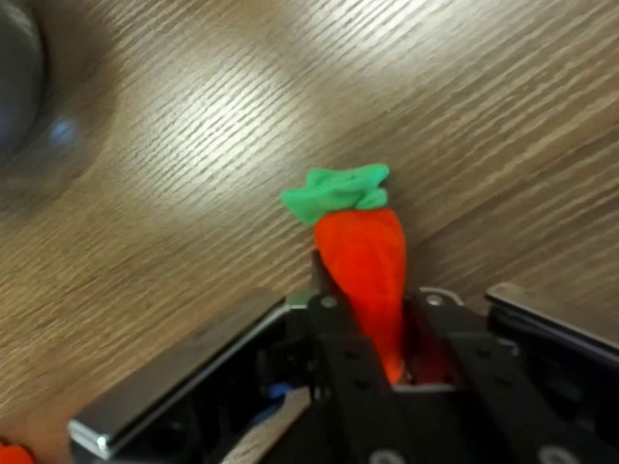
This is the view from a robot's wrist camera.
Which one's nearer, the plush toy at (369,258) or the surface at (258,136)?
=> plush toy at (369,258)
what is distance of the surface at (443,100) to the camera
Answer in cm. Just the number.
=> 17.4
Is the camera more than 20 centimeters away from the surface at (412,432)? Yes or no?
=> No.
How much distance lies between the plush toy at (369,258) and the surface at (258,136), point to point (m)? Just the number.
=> 0.070
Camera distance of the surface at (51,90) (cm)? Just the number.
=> 20.4
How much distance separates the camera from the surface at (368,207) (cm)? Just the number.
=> 16.8
